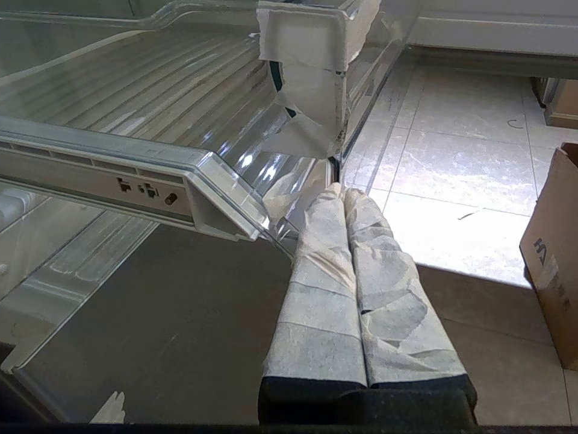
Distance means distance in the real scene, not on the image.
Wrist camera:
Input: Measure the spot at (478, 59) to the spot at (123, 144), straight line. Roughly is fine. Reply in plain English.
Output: About 467 millimeters apart.
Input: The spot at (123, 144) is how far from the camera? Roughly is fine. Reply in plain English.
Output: Its depth is about 224 millimeters.
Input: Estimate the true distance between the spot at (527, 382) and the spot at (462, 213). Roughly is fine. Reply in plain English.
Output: Estimated: 616 millimeters.
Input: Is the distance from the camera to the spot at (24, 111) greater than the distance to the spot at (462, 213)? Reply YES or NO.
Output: NO
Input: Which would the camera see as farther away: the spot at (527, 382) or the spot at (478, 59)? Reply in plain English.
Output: The spot at (527, 382) is further away.
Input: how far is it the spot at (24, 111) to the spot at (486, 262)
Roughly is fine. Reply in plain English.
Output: About 1208 millimeters apart.
